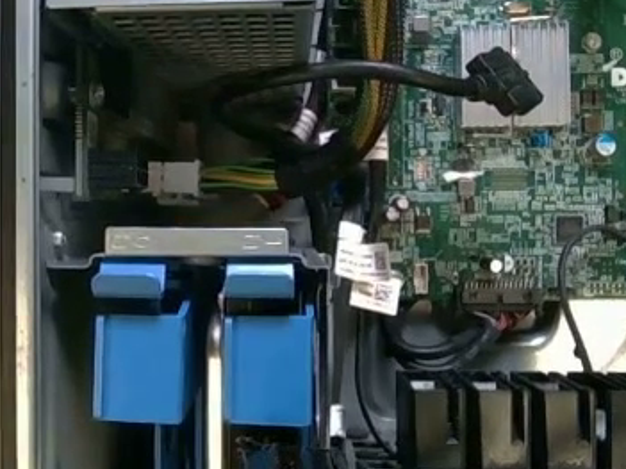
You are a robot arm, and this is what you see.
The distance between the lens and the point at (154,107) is 225 millimeters.
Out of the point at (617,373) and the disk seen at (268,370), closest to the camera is the disk seen at (268,370).
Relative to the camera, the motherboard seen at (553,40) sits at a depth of 298 millimeters.
